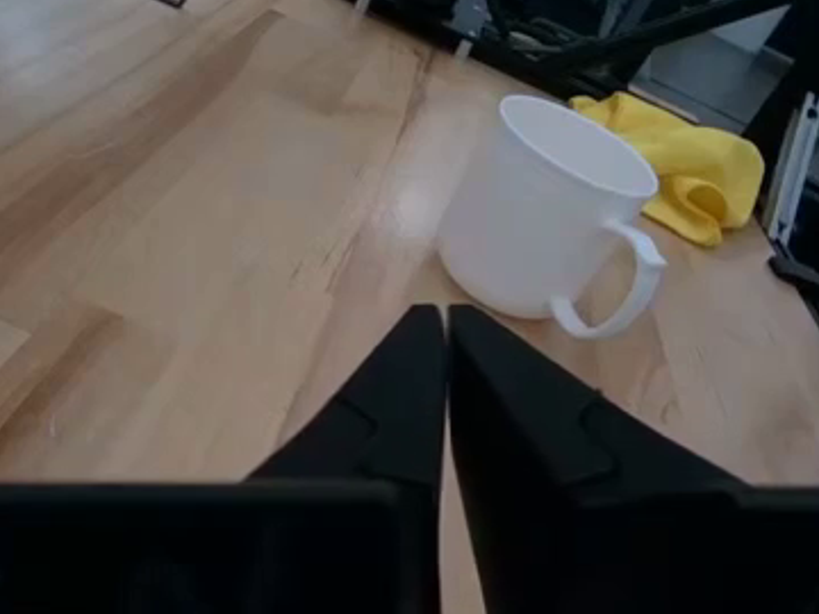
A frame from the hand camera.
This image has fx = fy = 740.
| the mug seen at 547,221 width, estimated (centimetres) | 10.6 |
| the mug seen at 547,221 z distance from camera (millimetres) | 341 |
